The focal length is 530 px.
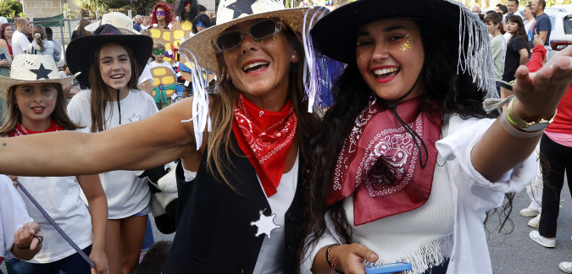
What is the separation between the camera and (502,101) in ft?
4.56

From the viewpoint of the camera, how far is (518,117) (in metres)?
1.21

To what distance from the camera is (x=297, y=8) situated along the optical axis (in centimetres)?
190

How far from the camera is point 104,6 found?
113 feet

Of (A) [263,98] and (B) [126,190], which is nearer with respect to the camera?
(A) [263,98]

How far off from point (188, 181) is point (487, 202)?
0.99 meters

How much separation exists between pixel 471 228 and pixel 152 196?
7.54 ft

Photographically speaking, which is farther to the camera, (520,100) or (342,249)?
(342,249)

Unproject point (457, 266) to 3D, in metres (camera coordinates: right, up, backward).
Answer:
(0.51, -0.39, -1.61)

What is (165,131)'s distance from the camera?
68.8 inches

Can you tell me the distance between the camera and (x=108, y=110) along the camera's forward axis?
3.48 metres

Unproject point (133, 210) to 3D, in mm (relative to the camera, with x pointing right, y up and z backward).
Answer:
(-955, -464, -3301)

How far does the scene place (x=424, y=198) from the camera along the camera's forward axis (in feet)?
5.11

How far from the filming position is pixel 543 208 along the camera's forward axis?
4802 mm

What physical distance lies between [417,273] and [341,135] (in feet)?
1.63

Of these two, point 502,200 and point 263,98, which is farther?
point 263,98

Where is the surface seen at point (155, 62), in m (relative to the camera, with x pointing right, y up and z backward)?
(-1.77, 1.02, -7.15)

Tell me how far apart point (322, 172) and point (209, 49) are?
0.66m

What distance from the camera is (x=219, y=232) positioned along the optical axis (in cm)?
180

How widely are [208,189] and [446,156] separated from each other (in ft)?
2.60

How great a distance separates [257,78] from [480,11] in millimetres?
18280

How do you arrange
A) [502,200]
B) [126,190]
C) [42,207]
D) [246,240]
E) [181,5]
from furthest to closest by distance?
[181,5] → [126,190] → [42,207] → [246,240] → [502,200]

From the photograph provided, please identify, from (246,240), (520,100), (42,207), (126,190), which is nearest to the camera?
(520,100)
